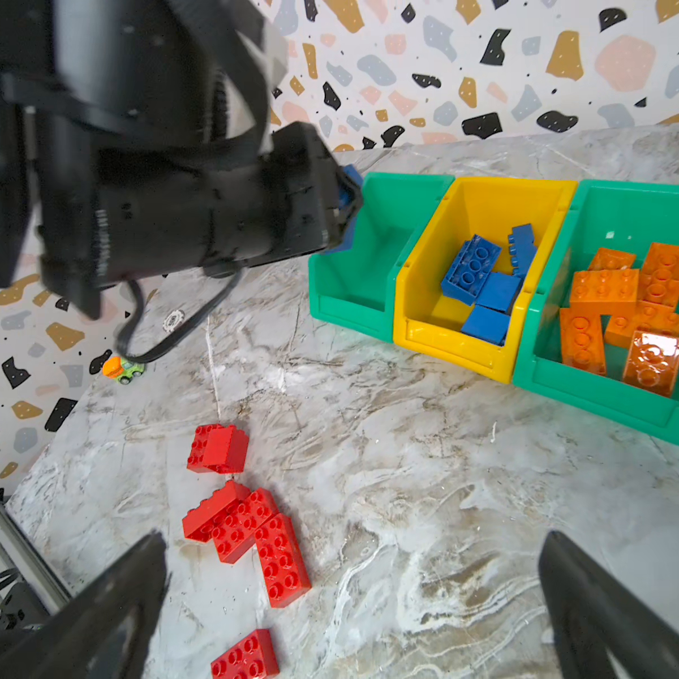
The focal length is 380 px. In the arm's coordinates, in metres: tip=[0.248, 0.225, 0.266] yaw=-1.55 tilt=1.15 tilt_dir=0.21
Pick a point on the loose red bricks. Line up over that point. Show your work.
Loose red bricks: at (253, 529)
Where the gripper would land: (485, 618)
Error right in the picture ≈ -0.201 m
Error up in the picture ≈ 0.065 m
Picture right, in the arm's axes = (cos(yaw), sin(yaw)) = (cos(-1.55), sin(-1.55)) = (0.021, -1.000)
Picture up, in the arm's axes = (-sin(yaw), cos(yaw)) = (1.000, 0.021)
Move = error right · picture right + error up · picture up = -0.201 · (0.021, -1.000) + 0.065 · (1.000, 0.021) = (0.061, 0.202) m
Goal = tip + move = (0.248, 0.225) + (0.061, 0.202) = (0.309, 0.427) m
Distance to move = √(0.061² + 0.202²) = 0.211 m
Lined up before the move (within 0.02 m)? 0.211 ≥ 0.02, so no
